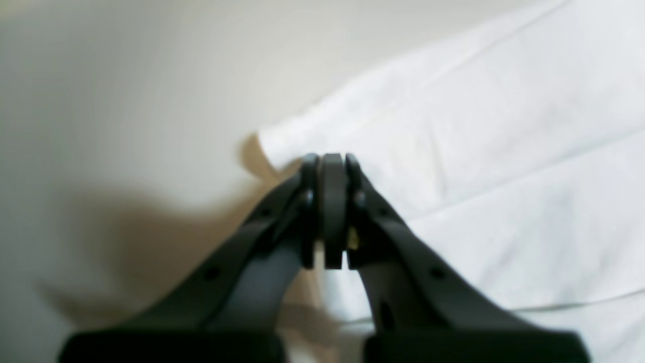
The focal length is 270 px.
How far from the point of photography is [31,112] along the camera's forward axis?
0.17 metres

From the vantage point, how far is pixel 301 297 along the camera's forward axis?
14.4cm

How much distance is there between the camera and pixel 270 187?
0.15 metres

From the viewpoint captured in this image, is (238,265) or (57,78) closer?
(238,265)

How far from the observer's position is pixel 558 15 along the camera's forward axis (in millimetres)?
125

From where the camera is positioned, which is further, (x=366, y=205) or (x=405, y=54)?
(x=405, y=54)

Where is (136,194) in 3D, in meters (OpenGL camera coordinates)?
(-0.111, -0.006, -0.158)

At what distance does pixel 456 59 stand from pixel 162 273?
7.83 inches

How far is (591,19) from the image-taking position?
0.12 m

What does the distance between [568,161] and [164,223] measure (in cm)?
21.3

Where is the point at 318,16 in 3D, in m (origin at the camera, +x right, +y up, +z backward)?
(-0.005, 0.081, -0.133)

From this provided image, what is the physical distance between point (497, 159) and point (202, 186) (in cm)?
15.3

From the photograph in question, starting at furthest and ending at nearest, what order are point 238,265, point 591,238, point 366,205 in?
point 591,238 → point 366,205 → point 238,265

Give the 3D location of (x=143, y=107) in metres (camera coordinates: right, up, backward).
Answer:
(-0.102, 0.043, -0.151)

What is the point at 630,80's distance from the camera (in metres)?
0.12

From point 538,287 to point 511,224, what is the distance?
0.116ft

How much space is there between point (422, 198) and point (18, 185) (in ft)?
0.84

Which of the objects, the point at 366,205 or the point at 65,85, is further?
the point at 65,85

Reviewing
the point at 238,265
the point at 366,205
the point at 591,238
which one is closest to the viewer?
the point at 238,265

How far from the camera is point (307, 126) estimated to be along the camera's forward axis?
0.458ft

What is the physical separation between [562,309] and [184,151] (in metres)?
0.21

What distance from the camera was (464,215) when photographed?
13.6 centimetres

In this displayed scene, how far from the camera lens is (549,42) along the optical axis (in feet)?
0.41
